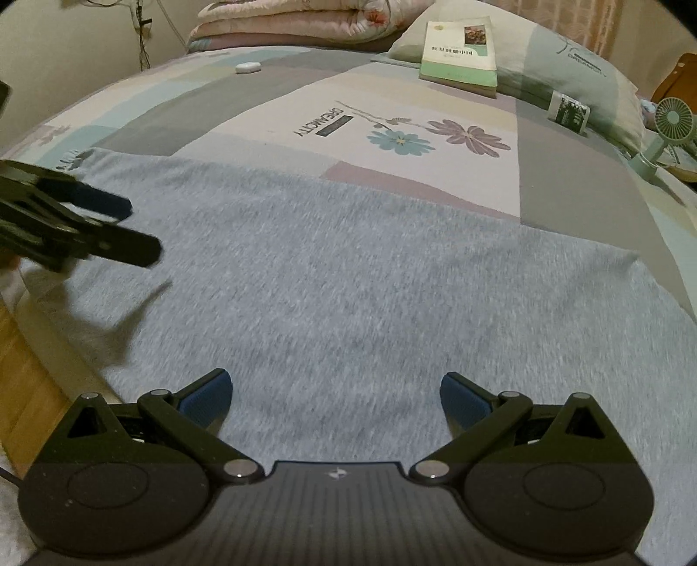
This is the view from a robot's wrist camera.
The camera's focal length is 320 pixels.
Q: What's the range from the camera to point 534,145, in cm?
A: 36.2 cm
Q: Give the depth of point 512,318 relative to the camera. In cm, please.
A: 16.6 cm
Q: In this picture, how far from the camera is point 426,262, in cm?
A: 19.1 cm
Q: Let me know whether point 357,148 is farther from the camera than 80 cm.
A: No
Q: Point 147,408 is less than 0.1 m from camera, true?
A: Yes
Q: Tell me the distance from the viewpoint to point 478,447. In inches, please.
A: 2.5 in
